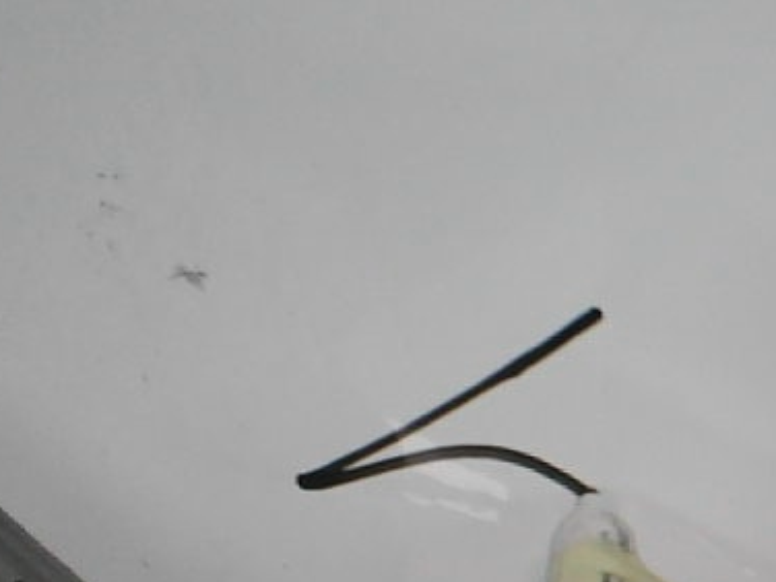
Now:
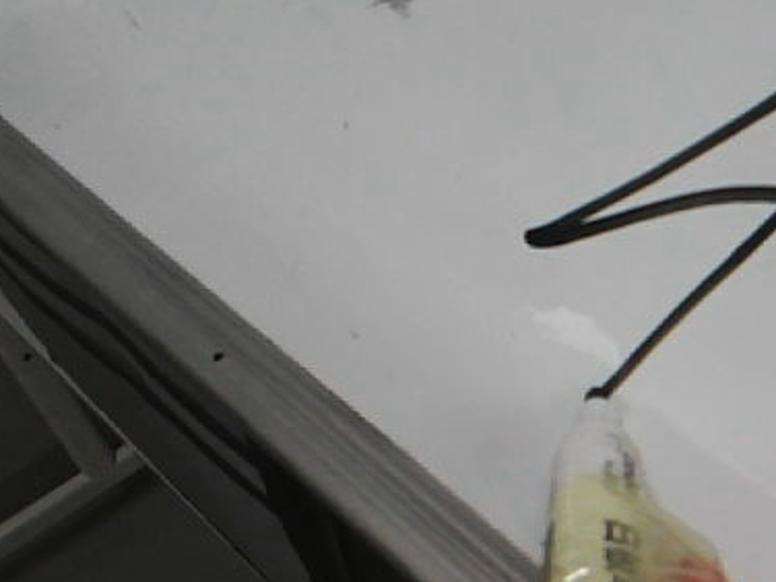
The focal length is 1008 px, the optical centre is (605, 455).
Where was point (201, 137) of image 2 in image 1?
[14, 382]
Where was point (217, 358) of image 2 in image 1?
out of view
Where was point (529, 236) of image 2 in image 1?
[300, 479]
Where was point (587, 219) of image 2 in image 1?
[349, 467]
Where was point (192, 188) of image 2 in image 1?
[5, 428]
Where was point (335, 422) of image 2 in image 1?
out of view
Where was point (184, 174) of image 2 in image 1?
out of view
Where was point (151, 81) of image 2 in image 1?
out of view
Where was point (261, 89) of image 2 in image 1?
[71, 343]
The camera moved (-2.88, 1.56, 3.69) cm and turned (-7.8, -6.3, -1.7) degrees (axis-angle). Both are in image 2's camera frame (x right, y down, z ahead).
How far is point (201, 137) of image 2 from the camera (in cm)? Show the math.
Match in image 1: (14, 382)
Lens distortion: small
With the camera's turn undone = (14, 382) rotated by (7.8, 6.3, 1.7) degrees = (149, 234)
Disparity in y = 234 − 137 = 97 px
Pixels from centre = 234 − 455 = -221 px
Depth = (focal length × move down − pixels from centre × move ahead) / disparity = (1008 × 1.56 − (-221) × 3.69) / 97 = (1572.48 − (-815.49)) / 97 = 2387.97 / 97 = 24.6 cm
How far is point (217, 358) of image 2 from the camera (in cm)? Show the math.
Match in image 1: out of view, so can't triangulate
Depth by eye ≈ 24.0 cm
